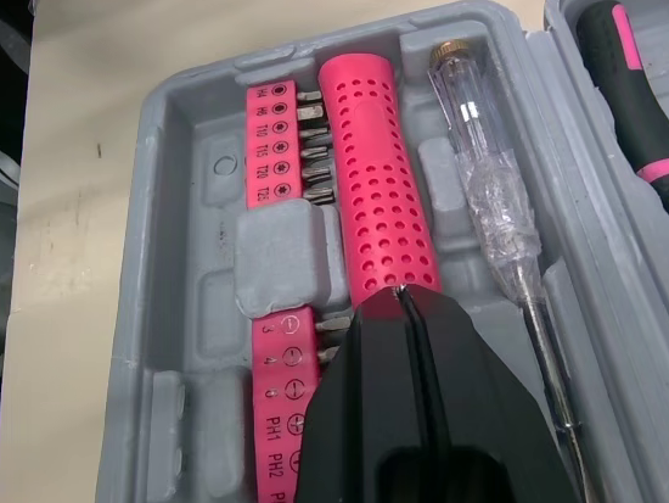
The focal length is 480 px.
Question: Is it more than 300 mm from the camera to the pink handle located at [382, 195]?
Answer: No.

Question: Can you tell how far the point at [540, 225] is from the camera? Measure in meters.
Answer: 0.120 m.

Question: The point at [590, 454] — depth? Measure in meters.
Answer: 0.094 m.

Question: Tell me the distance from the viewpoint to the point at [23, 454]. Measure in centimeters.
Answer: 13.5 cm.

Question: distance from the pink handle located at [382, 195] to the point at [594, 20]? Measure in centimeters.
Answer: 8.1 cm.

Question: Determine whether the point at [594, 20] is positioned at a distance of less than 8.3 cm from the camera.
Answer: No.

